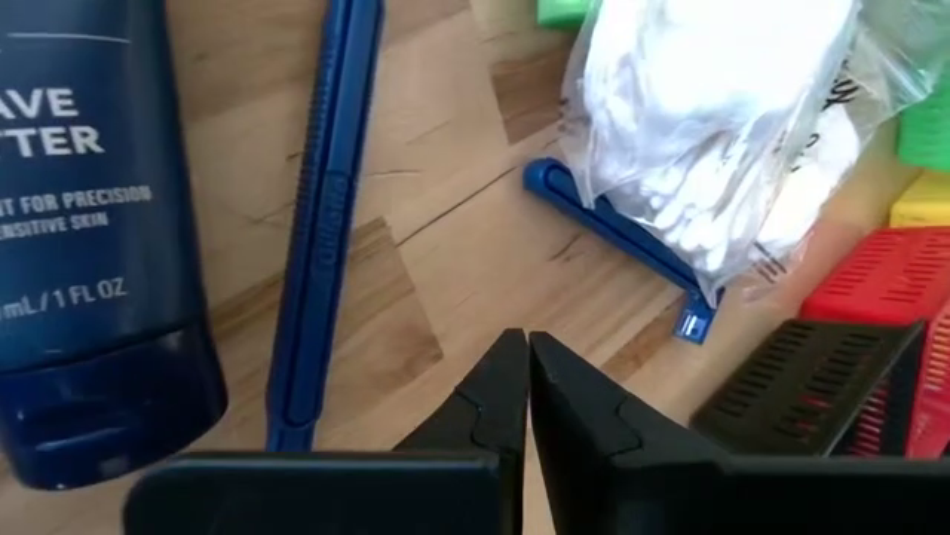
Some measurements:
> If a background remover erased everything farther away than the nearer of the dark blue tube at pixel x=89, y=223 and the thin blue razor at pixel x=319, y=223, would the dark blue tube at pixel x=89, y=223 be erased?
no
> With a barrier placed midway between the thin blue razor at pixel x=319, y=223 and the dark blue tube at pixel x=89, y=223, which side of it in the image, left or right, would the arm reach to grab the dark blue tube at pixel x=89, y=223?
left
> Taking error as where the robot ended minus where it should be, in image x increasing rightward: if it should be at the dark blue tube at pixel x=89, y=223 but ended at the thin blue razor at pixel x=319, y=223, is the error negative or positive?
positive
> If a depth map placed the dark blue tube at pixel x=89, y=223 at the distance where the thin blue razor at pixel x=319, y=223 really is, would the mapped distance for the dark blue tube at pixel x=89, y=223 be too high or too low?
too high
